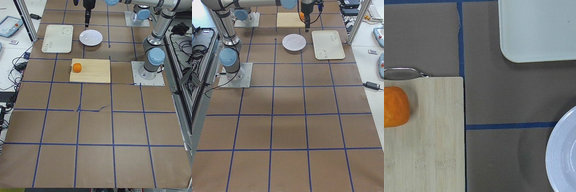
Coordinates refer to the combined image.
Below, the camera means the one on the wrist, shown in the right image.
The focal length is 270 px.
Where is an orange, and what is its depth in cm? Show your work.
Location: (388, 107)
Edges: (387, 87), (390, 127)
Span in pixels = √((390 − 387)² + (127 − 87)²) = 40 px
Actual span ≈ 6.6 cm
Depth = focal length × actual span ÷ span in pixels = 270 × 6.6 ÷ 40 = 44.5 cm
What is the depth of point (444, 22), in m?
0.505
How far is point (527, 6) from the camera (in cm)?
50.0
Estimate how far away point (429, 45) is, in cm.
50.7
